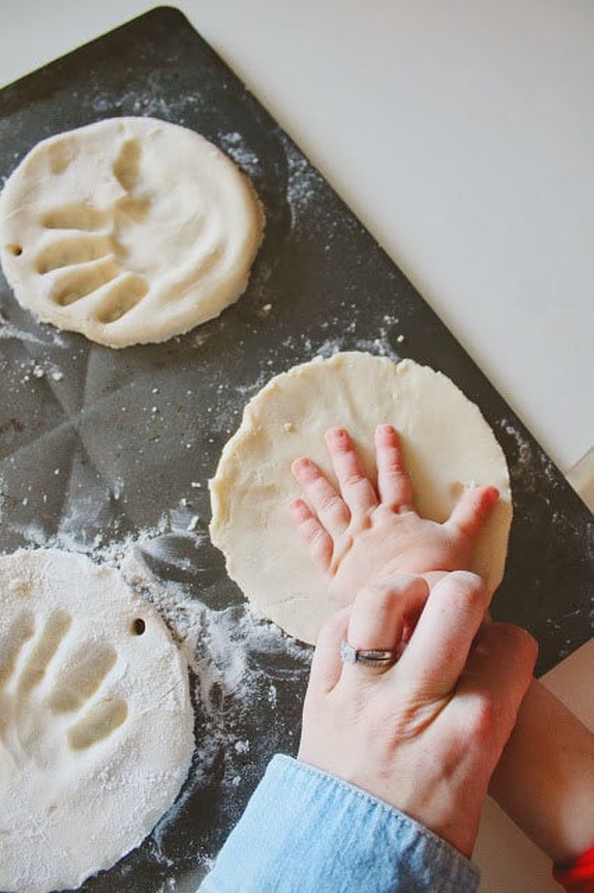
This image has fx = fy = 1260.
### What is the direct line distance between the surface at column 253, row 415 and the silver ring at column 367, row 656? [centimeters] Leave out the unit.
13.5

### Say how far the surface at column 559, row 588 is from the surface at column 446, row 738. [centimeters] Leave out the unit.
11.5

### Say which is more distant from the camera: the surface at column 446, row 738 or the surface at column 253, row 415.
surface at column 253, row 415

